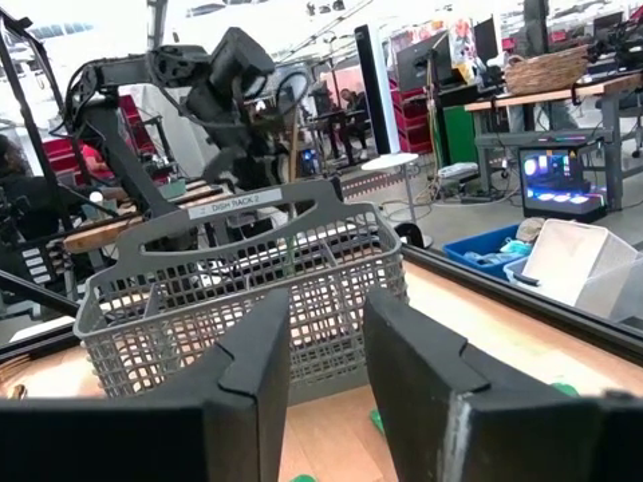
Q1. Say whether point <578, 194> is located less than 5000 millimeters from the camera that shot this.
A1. yes

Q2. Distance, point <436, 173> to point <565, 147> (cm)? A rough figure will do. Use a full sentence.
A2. A string stretched from point <436, 173> to point <565, 147> would measure 151 centimeters.

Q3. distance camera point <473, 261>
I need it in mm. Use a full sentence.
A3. The distance between the lens and point <473, 261> is 2577 millimeters.

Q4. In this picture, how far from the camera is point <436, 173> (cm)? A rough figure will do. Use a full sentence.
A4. Seen from the camera, point <436, 173> lies at a depth of 473 centimeters.

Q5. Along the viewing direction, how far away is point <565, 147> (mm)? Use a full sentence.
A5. From the lens, point <565, 147> is about 3331 millimeters away.

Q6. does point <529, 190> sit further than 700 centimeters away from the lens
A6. no

